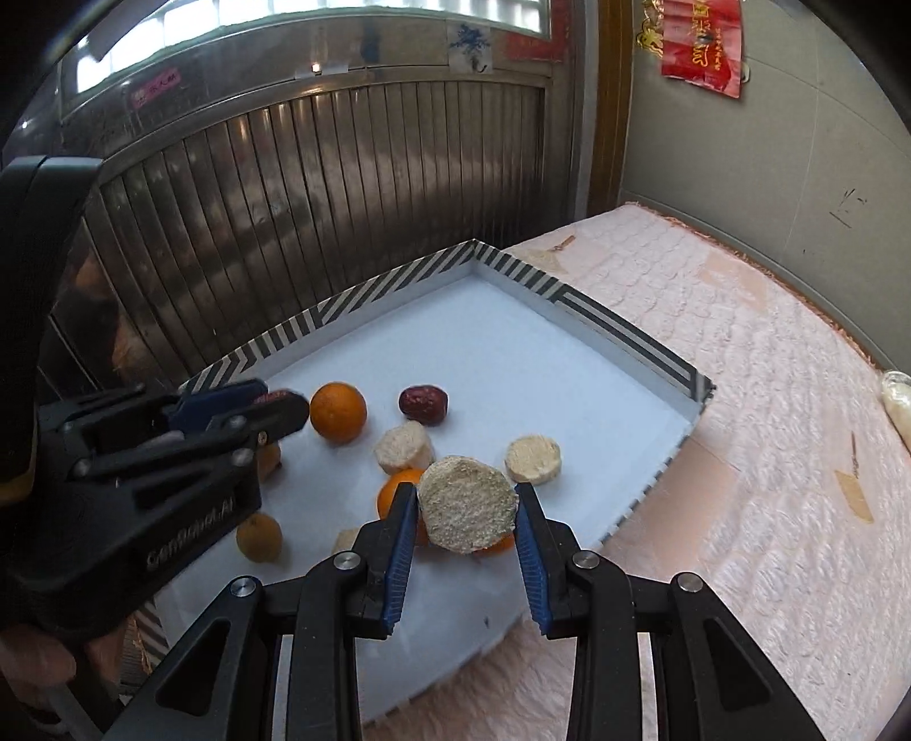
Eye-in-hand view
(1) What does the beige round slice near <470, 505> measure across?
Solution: 3 centimetres
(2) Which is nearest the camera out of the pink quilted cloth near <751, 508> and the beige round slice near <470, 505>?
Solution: The beige round slice
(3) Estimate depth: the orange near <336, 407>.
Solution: 17 centimetres
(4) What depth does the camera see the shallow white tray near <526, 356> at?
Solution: 23 centimetres
